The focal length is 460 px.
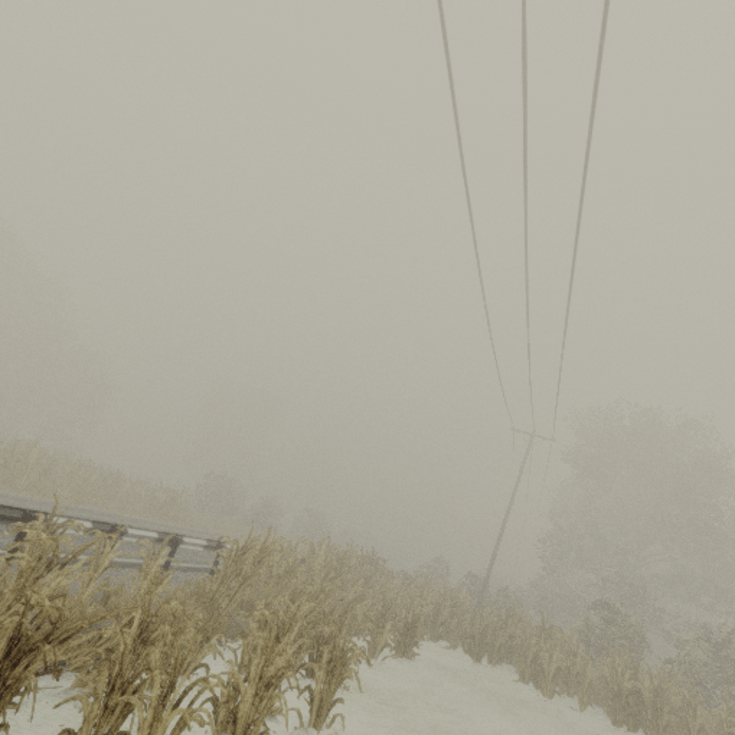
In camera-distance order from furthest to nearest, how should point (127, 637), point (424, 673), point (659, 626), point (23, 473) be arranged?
point (659, 626)
point (23, 473)
point (424, 673)
point (127, 637)

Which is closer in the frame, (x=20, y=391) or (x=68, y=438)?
(x=20, y=391)

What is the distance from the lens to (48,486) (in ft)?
62.0

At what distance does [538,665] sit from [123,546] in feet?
41.6

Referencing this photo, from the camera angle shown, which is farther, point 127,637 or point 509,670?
point 509,670

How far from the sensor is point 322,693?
21.2 ft

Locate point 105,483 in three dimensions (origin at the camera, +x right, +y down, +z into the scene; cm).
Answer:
(-1377, 617, 2455)

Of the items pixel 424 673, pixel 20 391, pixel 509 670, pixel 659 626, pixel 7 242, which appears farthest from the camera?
pixel 20 391

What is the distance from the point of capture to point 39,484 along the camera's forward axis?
61.2ft

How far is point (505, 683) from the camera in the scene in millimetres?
14393

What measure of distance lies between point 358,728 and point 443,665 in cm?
759

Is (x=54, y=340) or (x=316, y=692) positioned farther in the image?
(x=54, y=340)

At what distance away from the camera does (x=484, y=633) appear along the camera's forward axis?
1520cm

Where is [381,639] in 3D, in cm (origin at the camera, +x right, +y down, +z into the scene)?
(34, 661, 1119)

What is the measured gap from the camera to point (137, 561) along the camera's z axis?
1129cm

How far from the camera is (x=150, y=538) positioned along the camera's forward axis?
36.6ft

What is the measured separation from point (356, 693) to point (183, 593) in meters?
4.53
